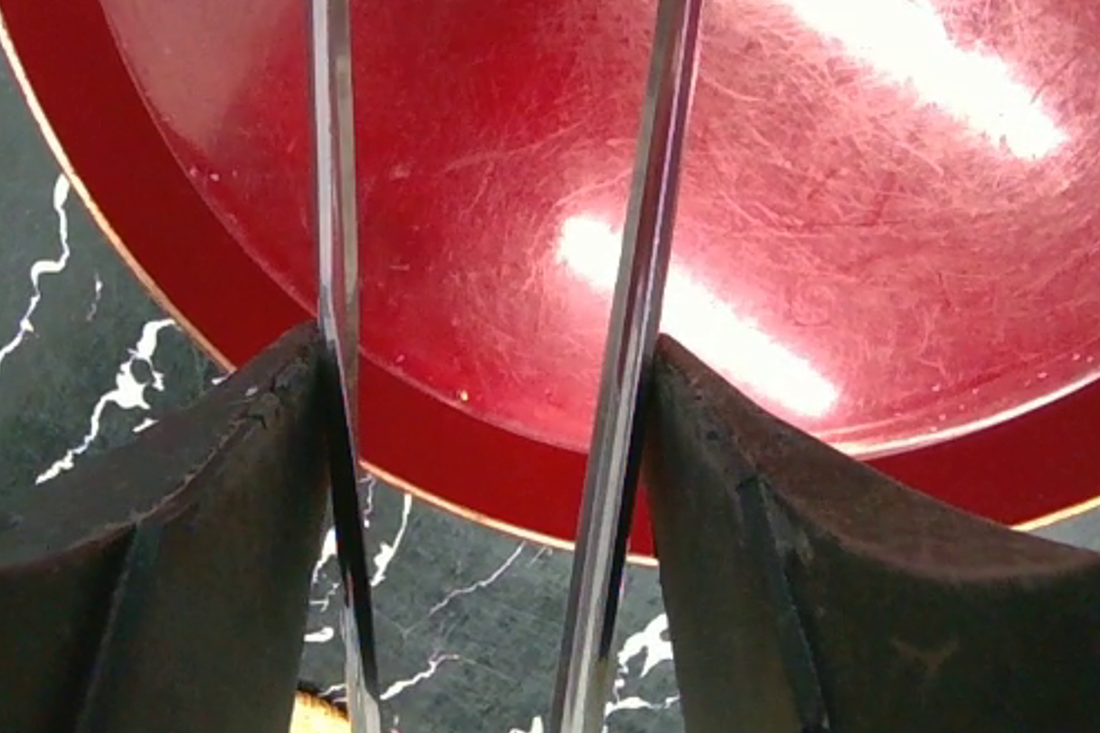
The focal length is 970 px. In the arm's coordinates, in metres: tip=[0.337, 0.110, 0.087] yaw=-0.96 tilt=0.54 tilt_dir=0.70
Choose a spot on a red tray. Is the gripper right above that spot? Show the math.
Red tray: at (1072, 195)
Spot straight below the gripper: (502, 215)
Error right in the image ≈ 0.121 m
Error up in the image ≈ 0.008 m
Image right, in the arm's axes = (cos(yaw), sin(yaw)) = (cos(-0.96), sin(-0.96)) = (0.574, -0.819)
Image up, in the arm's axes = (-sin(yaw), cos(yaw)) = (0.819, 0.574)
Move = error right × image right + error up × image up = 0.121 × (0.574, -0.819) + 0.008 × (0.819, 0.574) = (0.076, -0.095) m
Goal = tip + move = (0.337, 0.110) + (0.076, -0.095) = (0.413, 0.015) m
Distance to move = √(0.076² + (-0.095)²) = 0.122 m
Lined up (within 0.02 m)? 0.122 ≥ 0.02, so no
